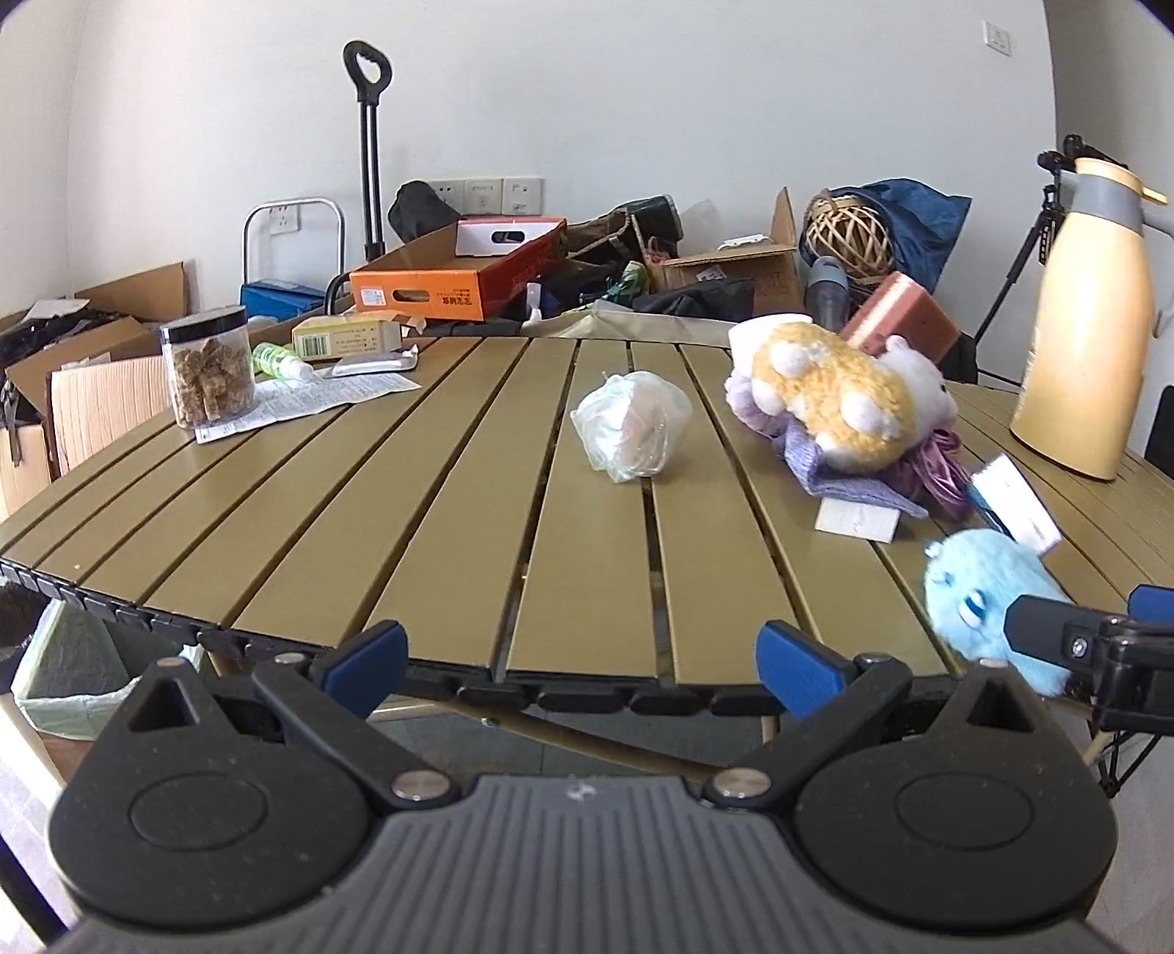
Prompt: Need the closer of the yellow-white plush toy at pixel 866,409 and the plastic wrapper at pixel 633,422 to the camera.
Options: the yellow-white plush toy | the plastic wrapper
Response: the yellow-white plush toy

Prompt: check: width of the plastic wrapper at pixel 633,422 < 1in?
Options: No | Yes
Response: No

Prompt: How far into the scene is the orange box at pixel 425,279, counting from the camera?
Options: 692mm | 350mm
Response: 692mm

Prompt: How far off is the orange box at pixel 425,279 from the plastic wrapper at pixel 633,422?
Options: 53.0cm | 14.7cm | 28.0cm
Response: 53.0cm

